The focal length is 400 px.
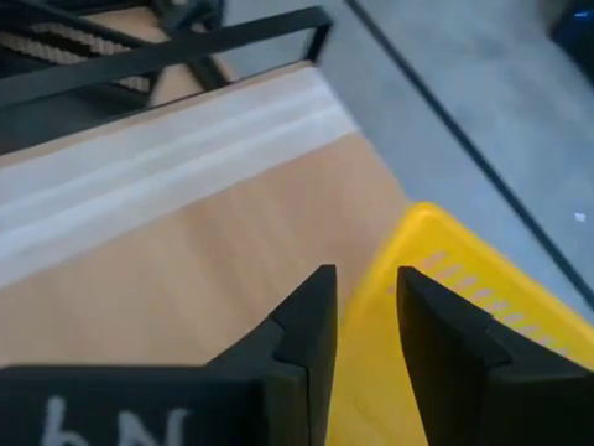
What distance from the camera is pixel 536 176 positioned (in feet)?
5.345

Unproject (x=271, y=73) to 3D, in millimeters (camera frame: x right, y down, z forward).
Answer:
(-13, -77, 205)

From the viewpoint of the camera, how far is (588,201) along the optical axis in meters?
1.665

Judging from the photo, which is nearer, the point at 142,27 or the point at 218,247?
the point at 218,247

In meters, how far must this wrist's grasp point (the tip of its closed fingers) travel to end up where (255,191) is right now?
0.085

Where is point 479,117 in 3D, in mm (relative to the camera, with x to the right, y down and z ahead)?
(795, -461, 1670)

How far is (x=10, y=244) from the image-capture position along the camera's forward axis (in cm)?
14.5

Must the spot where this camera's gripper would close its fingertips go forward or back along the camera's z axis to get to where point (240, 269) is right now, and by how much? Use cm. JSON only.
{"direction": "forward", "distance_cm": 5.4}

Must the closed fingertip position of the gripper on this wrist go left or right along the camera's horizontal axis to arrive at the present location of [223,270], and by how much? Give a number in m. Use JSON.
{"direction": "left", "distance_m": 0.048}

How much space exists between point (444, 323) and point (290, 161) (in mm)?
131

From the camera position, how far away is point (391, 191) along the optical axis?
19.3 centimetres

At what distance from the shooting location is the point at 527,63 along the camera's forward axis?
1.913 meters

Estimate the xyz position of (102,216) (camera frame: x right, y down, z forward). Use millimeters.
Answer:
(-74, -3, 157)

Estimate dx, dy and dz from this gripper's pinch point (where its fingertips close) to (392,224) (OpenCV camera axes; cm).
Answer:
(2.7, -1.7, 7.7)

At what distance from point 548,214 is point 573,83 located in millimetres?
897

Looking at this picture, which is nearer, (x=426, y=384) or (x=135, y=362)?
(x=426, y=384)

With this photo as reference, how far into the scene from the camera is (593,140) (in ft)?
5.995

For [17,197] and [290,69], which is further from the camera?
[290,69]

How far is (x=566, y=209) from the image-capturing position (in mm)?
1606

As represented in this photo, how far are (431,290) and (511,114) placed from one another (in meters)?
1.969

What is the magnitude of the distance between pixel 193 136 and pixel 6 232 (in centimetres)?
7.8

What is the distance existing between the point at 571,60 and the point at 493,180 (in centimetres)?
110.9

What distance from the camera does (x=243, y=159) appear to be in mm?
183

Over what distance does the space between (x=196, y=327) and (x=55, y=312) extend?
0.151ft

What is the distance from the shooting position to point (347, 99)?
1.501 meters

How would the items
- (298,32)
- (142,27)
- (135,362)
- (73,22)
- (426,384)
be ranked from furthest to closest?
(142,27) → (73,22) → (298,32) → (135,362) → (426,384)

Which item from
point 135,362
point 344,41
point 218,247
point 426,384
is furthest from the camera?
point 344,41
